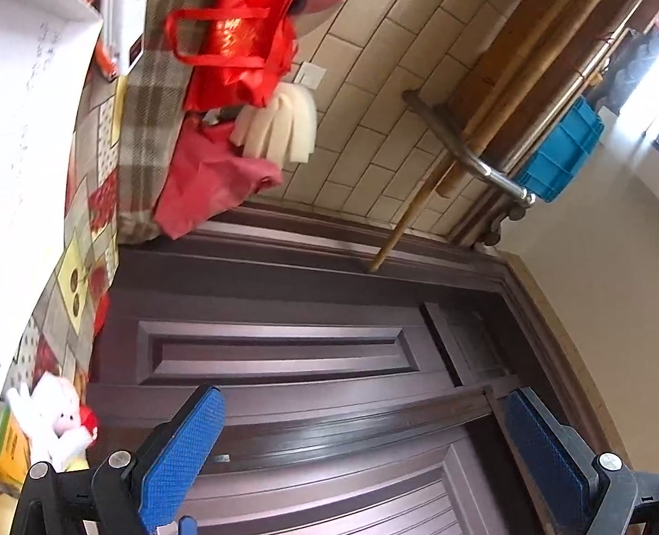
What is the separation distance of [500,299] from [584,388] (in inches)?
26.75

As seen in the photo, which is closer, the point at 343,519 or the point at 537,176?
the point at 343,519

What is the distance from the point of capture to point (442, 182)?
93.8 centimetres

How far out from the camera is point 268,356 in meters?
1.059

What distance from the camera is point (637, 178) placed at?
1197 millimetres

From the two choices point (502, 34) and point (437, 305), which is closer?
point (502, 34)

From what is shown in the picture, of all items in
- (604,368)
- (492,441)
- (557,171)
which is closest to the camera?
(557,171)

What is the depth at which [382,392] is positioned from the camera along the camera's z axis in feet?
3.704

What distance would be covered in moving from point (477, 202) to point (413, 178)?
46.5 centimetres

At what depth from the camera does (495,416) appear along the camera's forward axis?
1.130 meters

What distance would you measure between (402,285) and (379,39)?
0.976 metres

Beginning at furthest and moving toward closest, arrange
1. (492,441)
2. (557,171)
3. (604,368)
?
(604,368), (492,441), (557,171)

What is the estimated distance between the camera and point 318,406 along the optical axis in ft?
3.243

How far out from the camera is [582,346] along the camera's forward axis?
4.619ft

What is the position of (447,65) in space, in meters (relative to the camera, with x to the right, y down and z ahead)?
(0.408, -0.759, 1.028)

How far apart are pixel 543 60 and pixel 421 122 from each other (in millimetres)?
619

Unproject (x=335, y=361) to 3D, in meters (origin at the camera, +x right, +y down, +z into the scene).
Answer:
(0.019, 0.330, 1.153)

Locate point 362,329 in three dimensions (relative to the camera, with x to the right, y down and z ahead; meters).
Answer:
(0.128, 0.245, 1.314)

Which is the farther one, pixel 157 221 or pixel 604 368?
pixel 604 368

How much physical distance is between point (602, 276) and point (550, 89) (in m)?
1.226

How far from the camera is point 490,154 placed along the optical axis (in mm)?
869

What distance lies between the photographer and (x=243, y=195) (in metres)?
0.913

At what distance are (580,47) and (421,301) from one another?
4.135ft
